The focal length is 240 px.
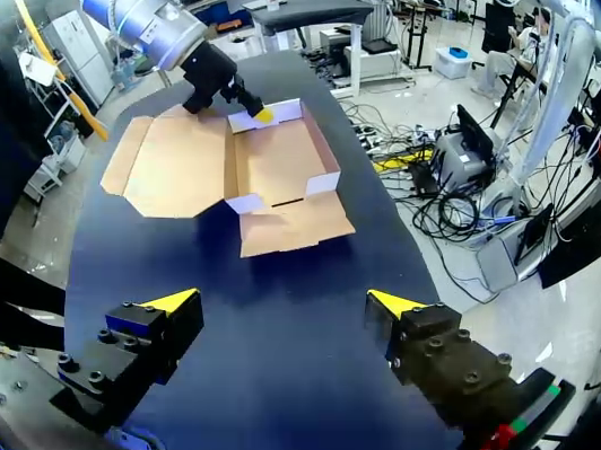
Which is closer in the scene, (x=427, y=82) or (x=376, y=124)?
(x=376, y=124)

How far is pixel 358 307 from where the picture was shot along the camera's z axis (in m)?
0.279

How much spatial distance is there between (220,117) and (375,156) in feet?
3.716

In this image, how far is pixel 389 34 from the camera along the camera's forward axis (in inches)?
58.70

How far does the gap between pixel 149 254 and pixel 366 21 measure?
211.5 cm

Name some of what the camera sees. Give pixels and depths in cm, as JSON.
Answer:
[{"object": "box", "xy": [261, 169], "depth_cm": 36.8}]

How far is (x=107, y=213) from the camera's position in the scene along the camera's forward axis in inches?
15.61

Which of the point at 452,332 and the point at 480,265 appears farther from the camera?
the point at 480,265

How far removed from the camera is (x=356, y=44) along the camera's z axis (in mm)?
1215

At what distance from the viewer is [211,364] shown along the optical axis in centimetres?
26.0

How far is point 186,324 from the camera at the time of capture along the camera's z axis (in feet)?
0.309

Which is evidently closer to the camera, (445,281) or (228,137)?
(228,137)

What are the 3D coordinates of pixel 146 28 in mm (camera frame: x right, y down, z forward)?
(-209, -269, 190)

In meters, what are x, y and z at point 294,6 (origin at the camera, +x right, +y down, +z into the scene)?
(-0.009, -1.325, 0.992)

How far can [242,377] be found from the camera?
9.88 inches

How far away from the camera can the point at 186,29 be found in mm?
220

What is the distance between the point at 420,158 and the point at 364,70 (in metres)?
0.895

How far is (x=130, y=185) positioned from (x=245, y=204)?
0.527 ft
